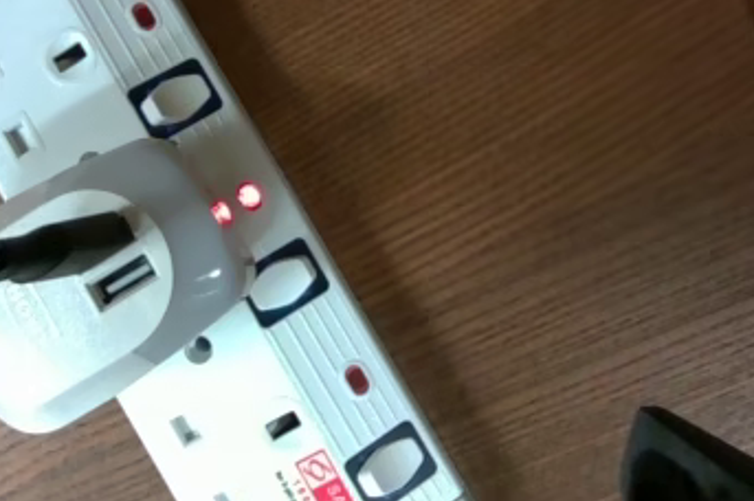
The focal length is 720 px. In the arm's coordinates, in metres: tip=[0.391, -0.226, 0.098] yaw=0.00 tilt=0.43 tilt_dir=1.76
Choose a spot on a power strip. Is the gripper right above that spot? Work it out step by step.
Power strip: at (315, 484)
Where the gripper would land: (310, 315)
Gap right in the picture ≈ 0.002 m
Gap up in the picture ≈ -0.041 m
Picture right, in the arm's axes = (cos(yaw), sin(yaw)) = (cos(0.00), sin(0.00)) = (1.000, 0.000)
Picture up, in the arm's axes = (-sin(yaw), cos(yaw)) = (0.000, 1.000)
Move = gap right * picture right + gap up * picture up = 0.002 * (1.000, 0.000) + (-0.041) * (0.000, 1.000) = (0.002, -0.041) m
Goal = tip + move = (0.391, -0.226) + (0.002, -0.041) = (0.393, -0.267) m
Distance to move = sqrt(0.002^2 + (-0.041)^2) = 0.041 m
Lined up (within 0.02 m)? 0.041 >= 0.02, so no
